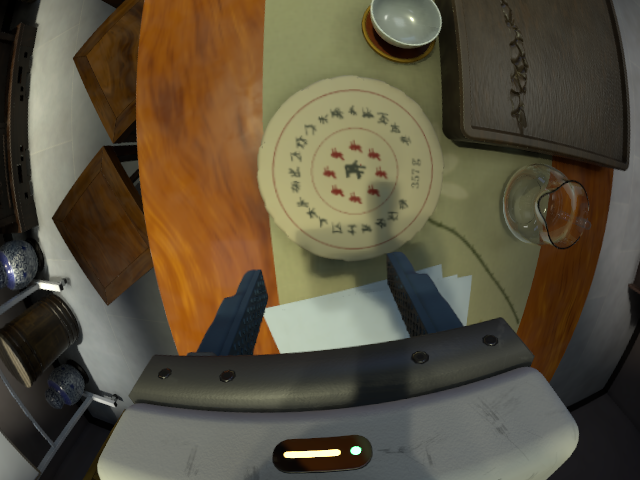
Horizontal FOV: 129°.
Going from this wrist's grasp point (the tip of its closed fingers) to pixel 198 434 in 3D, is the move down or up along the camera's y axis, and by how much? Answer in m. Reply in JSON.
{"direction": "down", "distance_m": 0.022}

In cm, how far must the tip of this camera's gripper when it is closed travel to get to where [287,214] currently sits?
11.1

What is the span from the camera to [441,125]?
25.1cm

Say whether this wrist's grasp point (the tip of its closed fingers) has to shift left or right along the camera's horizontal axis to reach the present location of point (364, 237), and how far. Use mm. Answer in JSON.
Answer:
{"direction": "right", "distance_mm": 38}

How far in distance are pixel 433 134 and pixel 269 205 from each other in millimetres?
168

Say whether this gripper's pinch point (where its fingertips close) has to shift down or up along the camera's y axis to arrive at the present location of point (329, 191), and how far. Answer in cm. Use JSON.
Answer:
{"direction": "up", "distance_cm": 6.4}

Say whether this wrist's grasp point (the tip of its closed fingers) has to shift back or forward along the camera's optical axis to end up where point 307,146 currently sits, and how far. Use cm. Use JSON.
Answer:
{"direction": "forward", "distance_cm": 7.5}

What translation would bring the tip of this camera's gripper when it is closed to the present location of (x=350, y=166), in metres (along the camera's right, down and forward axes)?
(0.023, -0.085, 0.079)

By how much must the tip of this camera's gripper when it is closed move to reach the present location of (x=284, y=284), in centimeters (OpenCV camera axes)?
(-4.2, 2.7, 14.2)

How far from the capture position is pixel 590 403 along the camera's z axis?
56.28 inches

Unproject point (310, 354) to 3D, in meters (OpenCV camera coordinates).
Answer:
(-0.003, 0.031, 0.073)

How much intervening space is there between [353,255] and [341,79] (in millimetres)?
166

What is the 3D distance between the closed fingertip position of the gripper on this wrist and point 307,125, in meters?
0.14

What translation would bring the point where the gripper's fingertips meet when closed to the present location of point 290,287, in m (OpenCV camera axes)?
(-0.035, 0.031, 0.143)

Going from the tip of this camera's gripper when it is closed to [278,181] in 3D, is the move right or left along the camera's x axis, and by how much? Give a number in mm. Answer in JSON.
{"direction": "left", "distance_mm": 40}

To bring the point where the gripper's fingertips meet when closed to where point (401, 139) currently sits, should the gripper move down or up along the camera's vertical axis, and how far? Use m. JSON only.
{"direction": "up", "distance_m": 0.110}

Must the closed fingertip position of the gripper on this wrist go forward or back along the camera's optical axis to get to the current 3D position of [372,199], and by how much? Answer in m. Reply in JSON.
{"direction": "forward", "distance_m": 0.088}

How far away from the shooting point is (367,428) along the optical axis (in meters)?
0.05

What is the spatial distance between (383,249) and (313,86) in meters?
0.17

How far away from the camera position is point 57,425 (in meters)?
1.13
